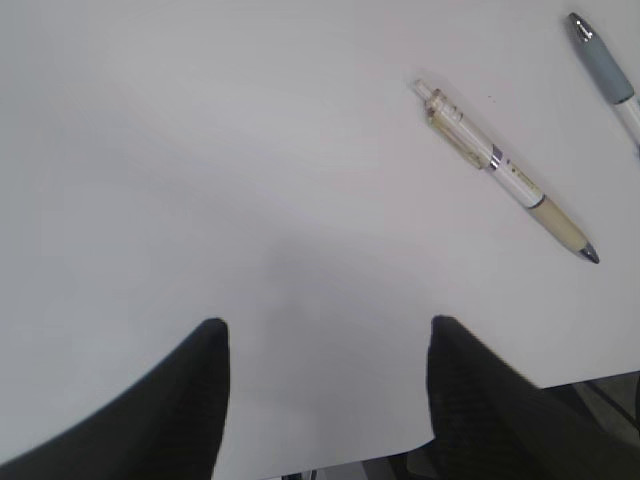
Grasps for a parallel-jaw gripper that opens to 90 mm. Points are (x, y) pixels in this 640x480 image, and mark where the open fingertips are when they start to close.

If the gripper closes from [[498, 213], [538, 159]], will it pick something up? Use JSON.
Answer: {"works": true}

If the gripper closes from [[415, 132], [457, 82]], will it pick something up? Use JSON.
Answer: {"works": false, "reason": "off_balance"}

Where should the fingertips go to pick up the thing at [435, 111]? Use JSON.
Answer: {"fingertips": [[492, 204], [532, 158]]}

